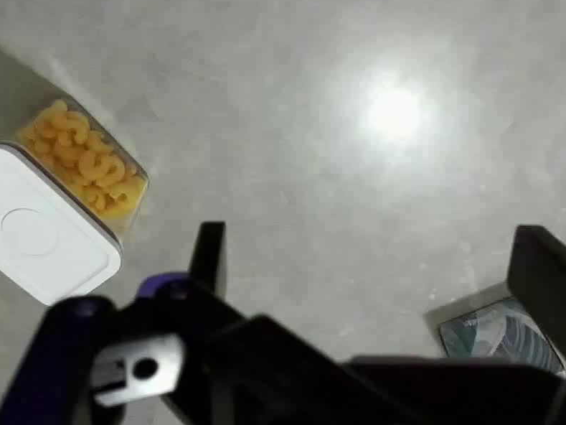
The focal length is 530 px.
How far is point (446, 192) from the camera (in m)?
0.641
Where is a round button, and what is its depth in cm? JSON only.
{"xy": [29, 232], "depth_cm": 47.7}
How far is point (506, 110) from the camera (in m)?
0.592
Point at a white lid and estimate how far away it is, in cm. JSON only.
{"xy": [1, 203], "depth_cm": 46.4}
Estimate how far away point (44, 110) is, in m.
0.552
